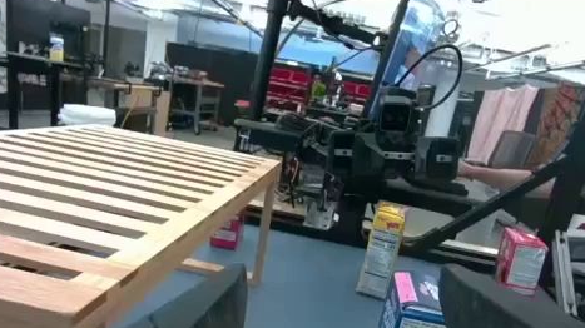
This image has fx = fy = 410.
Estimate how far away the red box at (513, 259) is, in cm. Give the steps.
Physical size ≈ 5.9 cm
Edges: (497, 255), (541, 267)
Size in pixels = sqrt((541 - 497)^2 + (267 - 255)^2) = 46 px
Distance = focal length * physical size / size in pixels = 410 * 5.9 / 46 = 52.6 cm
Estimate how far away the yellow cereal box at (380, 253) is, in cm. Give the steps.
Physical size ≈ 13.1 cm
Edges: (370, 294), (394, 204)
Size in pixels = sqrt((394 - 370)^2 + (294 - 204)^2) = 93 px
Distance = focal length * physical size / size in pixels = 410 * 13.1 / 93 = 57.8 cm
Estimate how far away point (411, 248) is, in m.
0.754
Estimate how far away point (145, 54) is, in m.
4.617
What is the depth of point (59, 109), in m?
3.940
